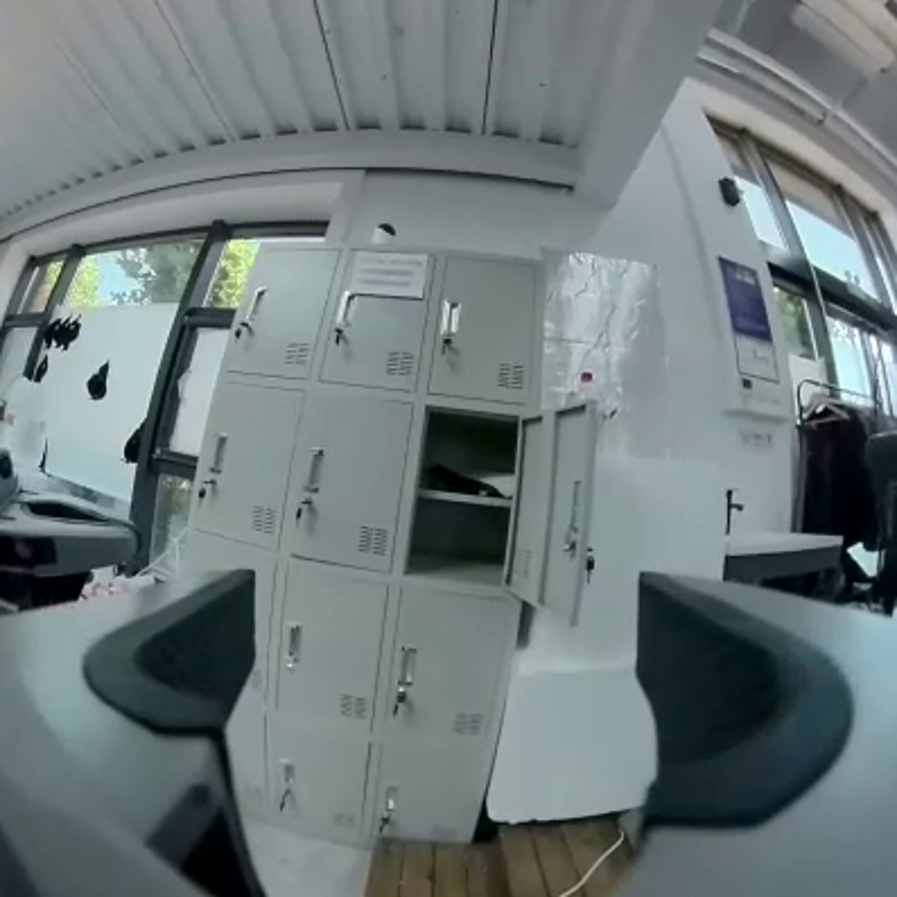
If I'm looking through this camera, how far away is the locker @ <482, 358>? 0.875 m from the camera.
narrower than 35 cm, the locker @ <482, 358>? yes
